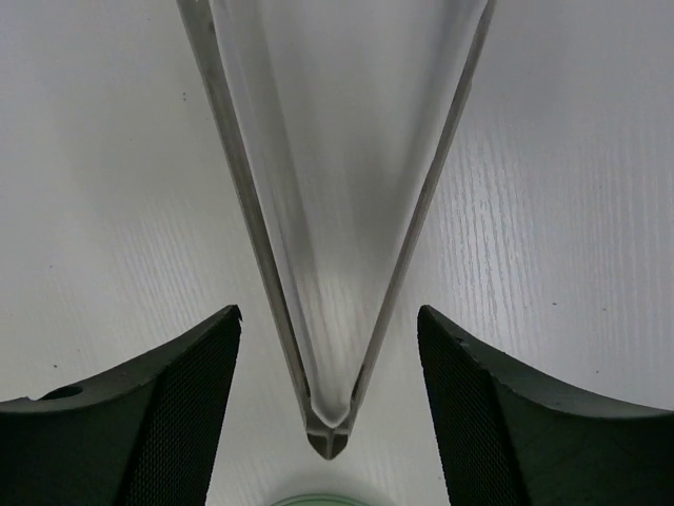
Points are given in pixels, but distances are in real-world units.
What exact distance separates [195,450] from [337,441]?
0.151 metres

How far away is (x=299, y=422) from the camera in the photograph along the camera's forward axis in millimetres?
234

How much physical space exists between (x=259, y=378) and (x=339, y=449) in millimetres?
63

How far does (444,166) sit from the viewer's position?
19.1 cm

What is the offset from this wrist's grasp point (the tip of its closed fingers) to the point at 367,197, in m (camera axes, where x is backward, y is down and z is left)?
(-0.049, -0.048, -0.018)

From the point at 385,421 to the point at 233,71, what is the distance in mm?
196

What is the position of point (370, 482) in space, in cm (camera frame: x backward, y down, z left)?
(-24.1, 13.3, -2.0)

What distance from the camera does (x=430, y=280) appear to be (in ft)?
0.674

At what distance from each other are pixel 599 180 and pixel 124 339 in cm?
25.7

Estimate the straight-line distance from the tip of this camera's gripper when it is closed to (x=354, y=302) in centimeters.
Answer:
6.4

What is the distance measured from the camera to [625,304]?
7.87 inches

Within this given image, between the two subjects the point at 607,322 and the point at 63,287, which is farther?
the point at 63,287

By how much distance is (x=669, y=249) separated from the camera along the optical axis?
0.628 feet

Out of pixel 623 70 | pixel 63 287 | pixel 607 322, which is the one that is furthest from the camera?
pixel 63 287

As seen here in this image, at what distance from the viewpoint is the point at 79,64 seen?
0.193 m

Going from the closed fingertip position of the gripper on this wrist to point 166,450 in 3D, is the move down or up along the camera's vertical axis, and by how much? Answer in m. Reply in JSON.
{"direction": "down", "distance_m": 0.020}

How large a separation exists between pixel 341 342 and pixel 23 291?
0.180 m

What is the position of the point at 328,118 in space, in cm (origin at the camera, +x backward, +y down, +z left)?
(-19.0, -6.4, 0.4)

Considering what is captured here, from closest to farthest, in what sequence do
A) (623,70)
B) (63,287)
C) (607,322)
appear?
(623,70) → (607,322) → (63,287)

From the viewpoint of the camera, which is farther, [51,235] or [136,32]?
[51,235]

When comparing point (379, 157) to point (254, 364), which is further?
point (254, 364)

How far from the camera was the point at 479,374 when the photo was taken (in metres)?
0.088

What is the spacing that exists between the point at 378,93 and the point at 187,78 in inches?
3.49

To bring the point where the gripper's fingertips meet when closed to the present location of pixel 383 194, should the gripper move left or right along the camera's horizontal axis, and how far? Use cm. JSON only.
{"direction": "right", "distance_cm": 2.6}

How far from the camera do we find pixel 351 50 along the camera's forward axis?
182 mm

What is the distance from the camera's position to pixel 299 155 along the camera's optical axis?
0.640 feet

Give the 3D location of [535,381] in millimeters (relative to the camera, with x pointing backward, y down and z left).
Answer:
(-84, 26, -41)
